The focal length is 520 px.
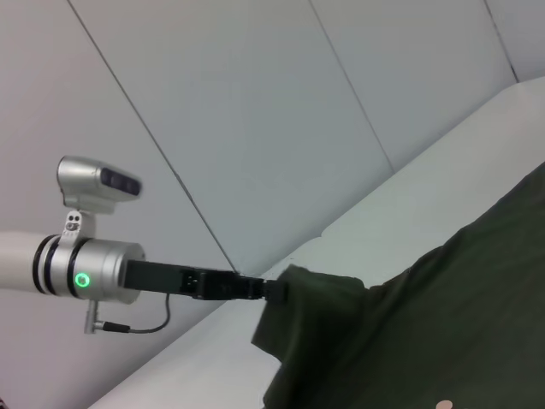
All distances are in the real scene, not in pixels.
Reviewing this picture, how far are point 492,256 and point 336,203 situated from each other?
0.455m

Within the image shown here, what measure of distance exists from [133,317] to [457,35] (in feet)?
2.805

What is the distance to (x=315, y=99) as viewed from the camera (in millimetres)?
972

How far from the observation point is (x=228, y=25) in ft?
2.930

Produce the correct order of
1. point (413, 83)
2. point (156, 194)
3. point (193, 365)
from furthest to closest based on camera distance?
1. point (413, 83)
2. point (156, 194)
3. point (193, 365)

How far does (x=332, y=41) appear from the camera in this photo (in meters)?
0.979

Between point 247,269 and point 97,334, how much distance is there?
0.269 metres

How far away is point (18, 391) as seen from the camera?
31.32 inches

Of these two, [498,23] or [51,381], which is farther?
[498,23]

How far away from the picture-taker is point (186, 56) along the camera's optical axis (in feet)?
2.844

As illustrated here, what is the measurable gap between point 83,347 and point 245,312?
0.856 feet

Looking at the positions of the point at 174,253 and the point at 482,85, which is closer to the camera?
the point at 174,253

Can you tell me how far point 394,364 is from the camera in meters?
0.484

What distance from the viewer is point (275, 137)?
943 millimetres

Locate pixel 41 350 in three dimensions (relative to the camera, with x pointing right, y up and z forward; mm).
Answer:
(-353, -223, 803)

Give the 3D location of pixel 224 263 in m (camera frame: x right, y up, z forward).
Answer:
(-0.085, -0.104, 0.916)

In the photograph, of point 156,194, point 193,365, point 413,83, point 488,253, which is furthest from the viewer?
point 413,83

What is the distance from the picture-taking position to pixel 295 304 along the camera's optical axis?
535 millimetres

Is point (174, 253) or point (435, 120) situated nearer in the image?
point (174, 253)

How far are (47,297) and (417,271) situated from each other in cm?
55.1

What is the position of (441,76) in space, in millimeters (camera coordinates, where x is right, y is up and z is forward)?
(353, 268, 1090)

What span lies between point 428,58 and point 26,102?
0.759 metres

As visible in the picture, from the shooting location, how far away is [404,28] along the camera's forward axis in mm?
1043
